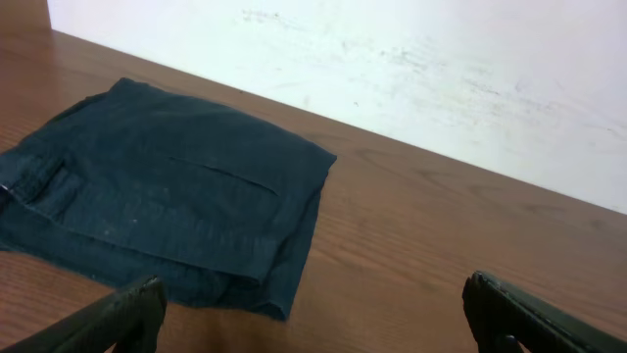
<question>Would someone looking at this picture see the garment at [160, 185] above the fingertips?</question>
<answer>yes</answer>
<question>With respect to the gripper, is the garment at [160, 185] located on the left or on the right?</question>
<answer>left</answer>
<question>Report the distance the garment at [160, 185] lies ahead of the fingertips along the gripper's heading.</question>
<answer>169 millimetres</answer>
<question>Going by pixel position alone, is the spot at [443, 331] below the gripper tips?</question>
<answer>yes</answer>
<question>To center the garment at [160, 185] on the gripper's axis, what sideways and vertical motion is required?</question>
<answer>left: 132 millimetres, down: 53 millimetres</answer>
